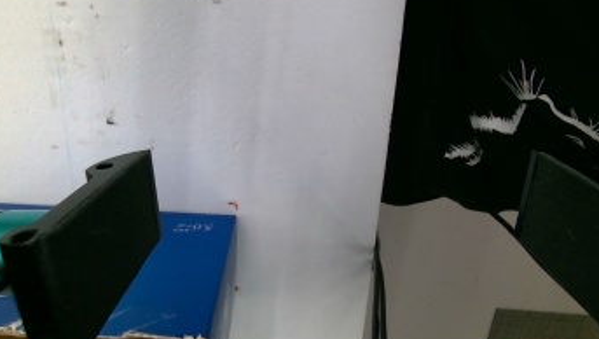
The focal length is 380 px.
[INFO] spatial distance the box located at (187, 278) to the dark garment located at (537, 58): 358 millimeters
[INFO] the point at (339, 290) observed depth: 414 millimeters
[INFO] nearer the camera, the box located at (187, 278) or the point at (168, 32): The box located at (187, 278)
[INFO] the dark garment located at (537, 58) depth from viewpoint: 343 millimeters
